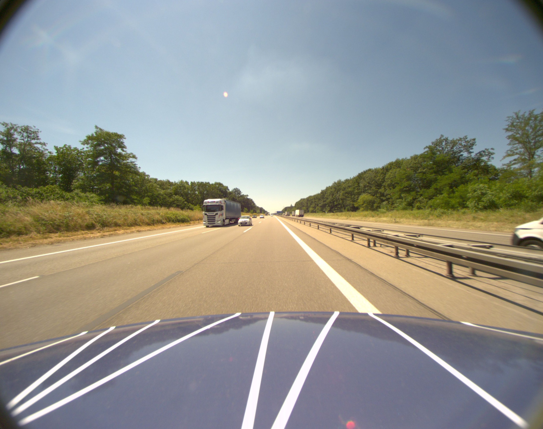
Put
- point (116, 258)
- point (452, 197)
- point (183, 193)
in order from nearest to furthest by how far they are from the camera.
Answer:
point (116, 258), point (452, 197), point (183, 193)

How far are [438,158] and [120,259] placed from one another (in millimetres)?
61140

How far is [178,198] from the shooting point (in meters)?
65.0

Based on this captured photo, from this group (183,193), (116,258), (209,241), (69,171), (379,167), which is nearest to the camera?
(116,258)

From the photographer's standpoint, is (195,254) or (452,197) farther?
(452,197)

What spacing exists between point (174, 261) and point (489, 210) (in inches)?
1383

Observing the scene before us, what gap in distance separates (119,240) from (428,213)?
1643 inches

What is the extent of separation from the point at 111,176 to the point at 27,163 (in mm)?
31236

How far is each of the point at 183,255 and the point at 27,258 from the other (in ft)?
24.1

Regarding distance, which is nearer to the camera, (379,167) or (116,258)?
(116,258)

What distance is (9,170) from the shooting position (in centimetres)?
4069

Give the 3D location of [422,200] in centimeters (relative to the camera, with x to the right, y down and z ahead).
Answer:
(3558, -380, 4519)

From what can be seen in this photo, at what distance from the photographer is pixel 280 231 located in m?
17.5

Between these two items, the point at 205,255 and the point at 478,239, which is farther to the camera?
the point at 478,239

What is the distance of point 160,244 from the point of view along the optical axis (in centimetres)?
1156

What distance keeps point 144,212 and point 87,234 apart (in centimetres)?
1060

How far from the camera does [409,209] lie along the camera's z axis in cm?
4030

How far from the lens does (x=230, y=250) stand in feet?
29.3

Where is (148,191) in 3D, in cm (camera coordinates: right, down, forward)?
(-3506, -714, 5362)

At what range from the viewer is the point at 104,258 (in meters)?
7.90

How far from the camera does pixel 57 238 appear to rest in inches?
531

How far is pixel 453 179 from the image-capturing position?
137 feet

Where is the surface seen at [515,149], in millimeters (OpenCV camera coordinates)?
(39579, -10872, 31112)
